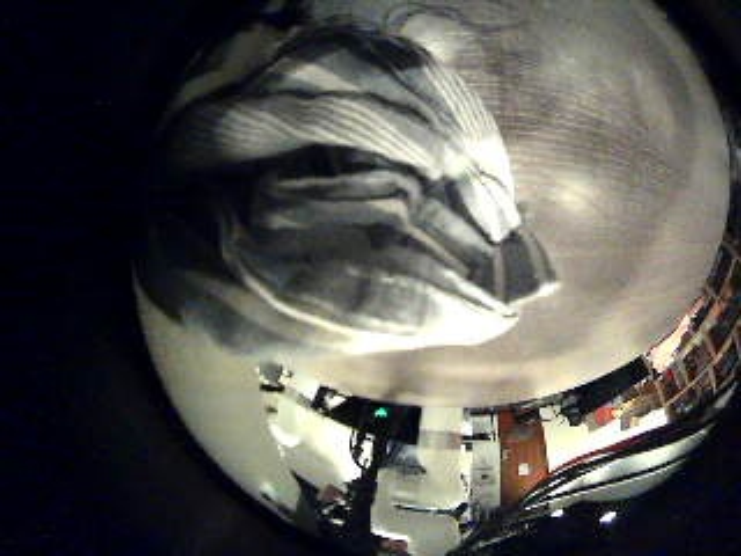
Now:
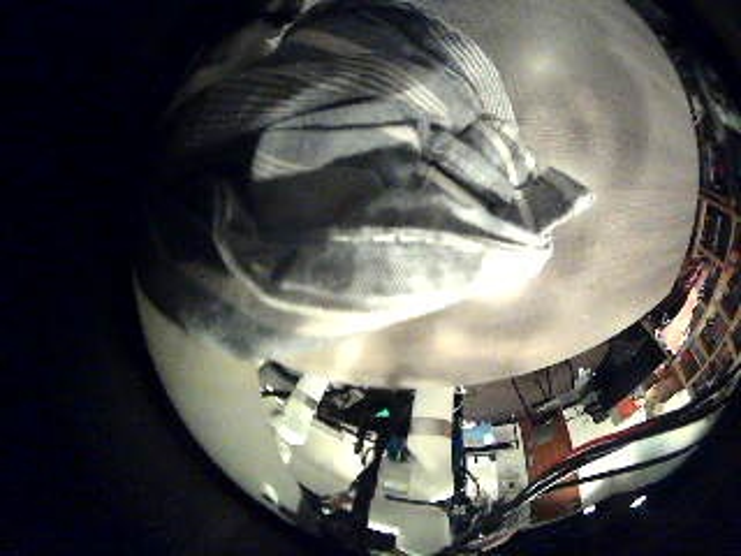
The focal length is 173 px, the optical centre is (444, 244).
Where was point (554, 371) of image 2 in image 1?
hidden
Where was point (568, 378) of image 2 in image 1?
hidden
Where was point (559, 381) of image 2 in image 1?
hidden
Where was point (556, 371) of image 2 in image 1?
hidden
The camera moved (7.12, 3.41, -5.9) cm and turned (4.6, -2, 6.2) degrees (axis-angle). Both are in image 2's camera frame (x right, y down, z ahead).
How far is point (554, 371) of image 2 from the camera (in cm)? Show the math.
Same point in image 1: hidden, so can't triangulate
Estimated depth: about 155.0 cm
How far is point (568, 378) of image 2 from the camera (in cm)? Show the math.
Same point in image 1: hidden, so can't triangulate
Estimated depth: about 158.9 cm
